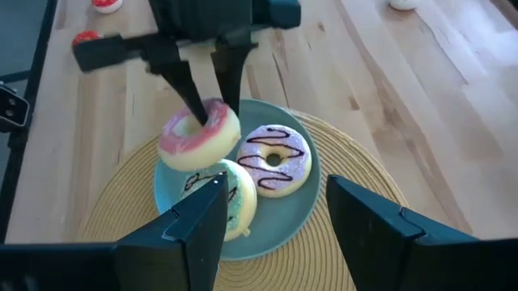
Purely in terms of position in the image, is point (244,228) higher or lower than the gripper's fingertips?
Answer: lower
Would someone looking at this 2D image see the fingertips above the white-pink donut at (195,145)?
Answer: no
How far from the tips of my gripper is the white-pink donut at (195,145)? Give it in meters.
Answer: 0.127 metres
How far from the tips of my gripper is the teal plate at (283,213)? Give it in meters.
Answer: 0.181 metres
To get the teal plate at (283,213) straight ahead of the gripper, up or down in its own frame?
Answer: down
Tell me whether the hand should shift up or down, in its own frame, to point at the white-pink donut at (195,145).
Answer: down
